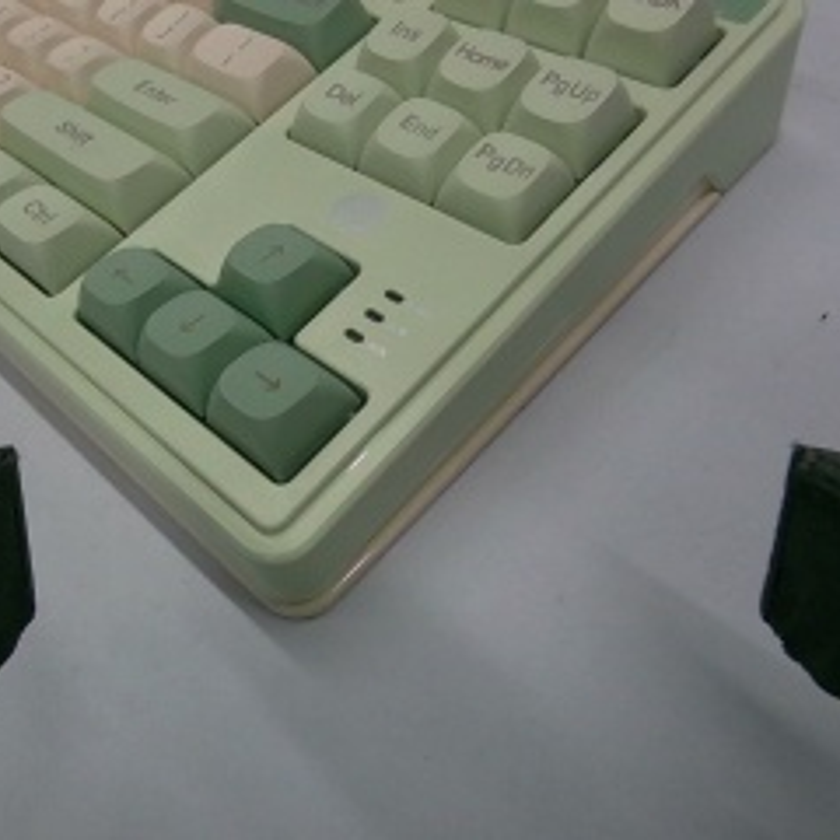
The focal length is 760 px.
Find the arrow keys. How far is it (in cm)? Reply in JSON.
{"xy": [222, 344], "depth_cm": 12.0}
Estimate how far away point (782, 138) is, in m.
0.168
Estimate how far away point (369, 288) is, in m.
0.128
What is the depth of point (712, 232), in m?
0.155
